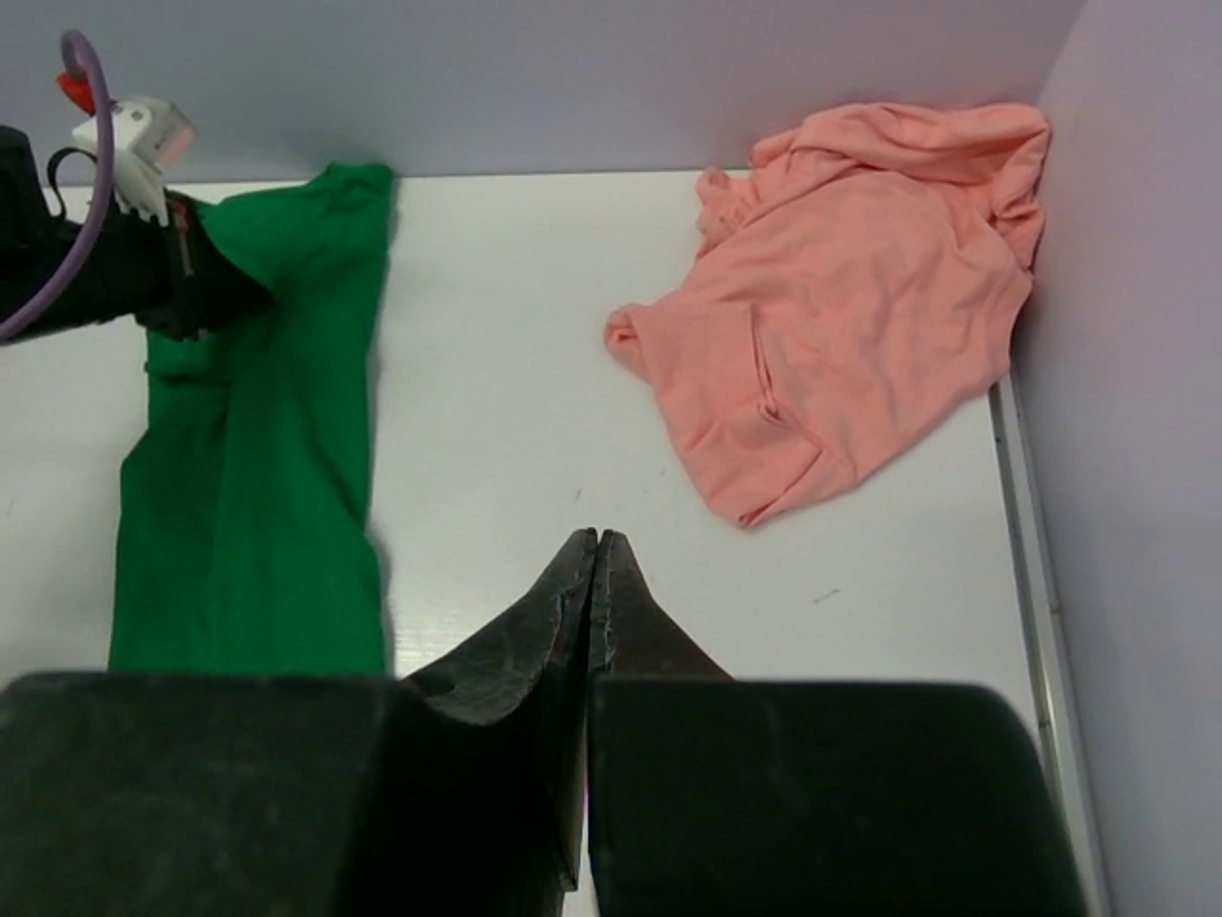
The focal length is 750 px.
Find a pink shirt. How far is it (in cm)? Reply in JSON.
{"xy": [860, 287], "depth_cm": 54.4}
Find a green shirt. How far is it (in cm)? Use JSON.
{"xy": [251, 480], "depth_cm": 53.6}
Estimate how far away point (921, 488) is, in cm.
51.0
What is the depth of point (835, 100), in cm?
56.6
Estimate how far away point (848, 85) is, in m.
0.55
